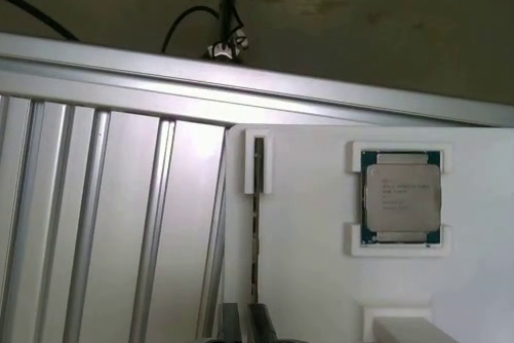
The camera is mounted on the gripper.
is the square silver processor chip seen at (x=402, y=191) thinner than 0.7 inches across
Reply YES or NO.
NO
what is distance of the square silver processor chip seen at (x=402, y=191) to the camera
22 centimeters
